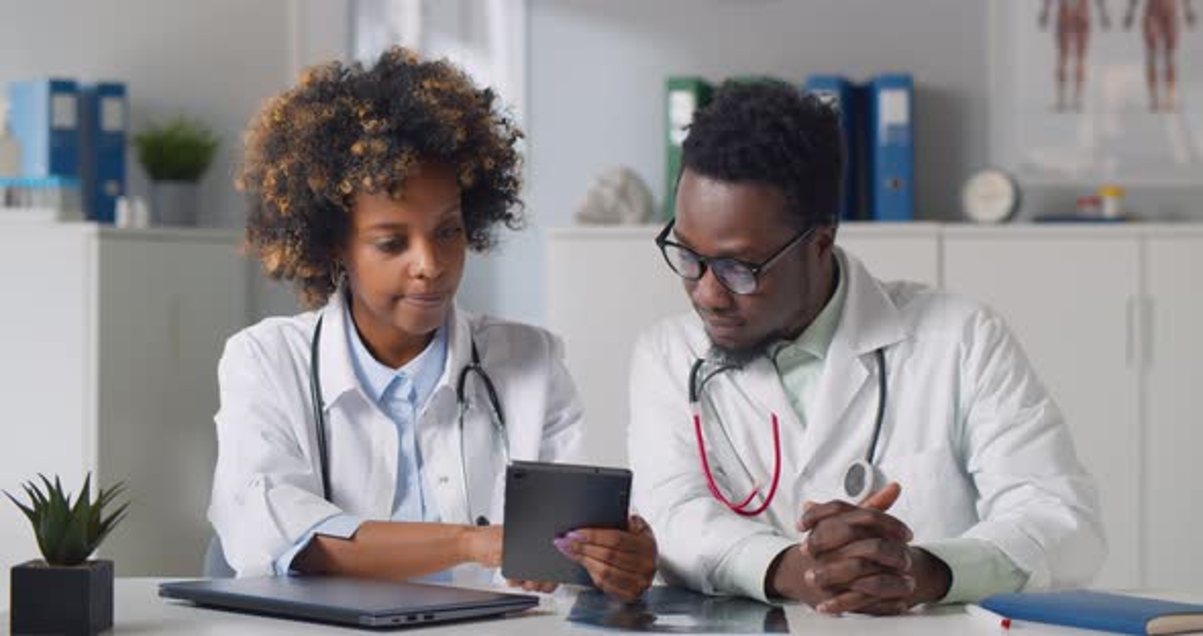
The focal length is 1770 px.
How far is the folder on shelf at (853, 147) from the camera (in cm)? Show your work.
Opposite edges: (825, 74), (866, 218)
Physical size ≈ 39.2 cm
Size in pixels = √((866 − 825)² + (218 − 74)²) = 150 px
Distance from the camera = focal length × physical size / size in pixels = 1770 × 39.2 / 150 = 462.6 cm
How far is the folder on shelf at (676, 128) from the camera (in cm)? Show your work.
Opposite edges: (673, 76), (671, 215)
Physical size ≈ 37.1 cm
Size in pixels = √((673 − 671)² + (215 − 76)²) = 139 px
Distance from the camera = focal length × physical size / size in pixels = 1770 × 37.1 / 139 = 472.4 cm
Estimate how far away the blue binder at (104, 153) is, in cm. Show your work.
Opposite edges: (104, 81), (104, 222)
Physical size ≈ 38.3 cm
Size in pixels = 222 − 81 = 141 px
Distance from the camera = focal length × physical size / size in pixels = 1770 × 38.3 / 141 = 480.8 cm
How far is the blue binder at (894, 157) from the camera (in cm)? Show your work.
Opposite edges: (890, 74), (892, 221)
Physical size ≈ 38.5 cm
Size in pixels = √((892 − 890)² + (221 − 74)²) = 147 px
Distance from the camera = focal length × physical size / size in pixels = 1770 × 38.5 / 147 = 463.6 cm
